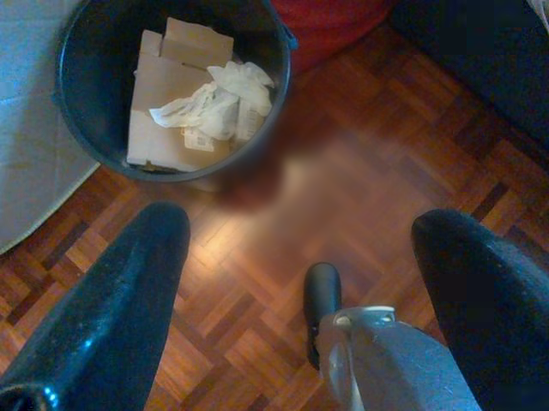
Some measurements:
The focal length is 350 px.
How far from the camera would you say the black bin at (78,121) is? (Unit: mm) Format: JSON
{"answer_mm": 417}
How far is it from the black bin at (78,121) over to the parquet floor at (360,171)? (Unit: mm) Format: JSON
{"answer_mm": 487}
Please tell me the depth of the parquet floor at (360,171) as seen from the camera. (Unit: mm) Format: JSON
{"answer_mm": 679}
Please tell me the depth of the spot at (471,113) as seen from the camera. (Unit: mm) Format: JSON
{"answer_mm": 684}
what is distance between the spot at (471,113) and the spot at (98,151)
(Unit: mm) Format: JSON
{"answer_mm": 677}
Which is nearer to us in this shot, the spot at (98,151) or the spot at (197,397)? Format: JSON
{"answer": "spot at (98,151)"}
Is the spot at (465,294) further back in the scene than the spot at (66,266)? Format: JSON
{"answer": false}
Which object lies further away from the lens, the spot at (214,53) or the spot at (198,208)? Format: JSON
{"answer": "spot at (198,208)"}
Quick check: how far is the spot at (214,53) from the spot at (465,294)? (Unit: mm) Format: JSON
{"answer_mm": 530}
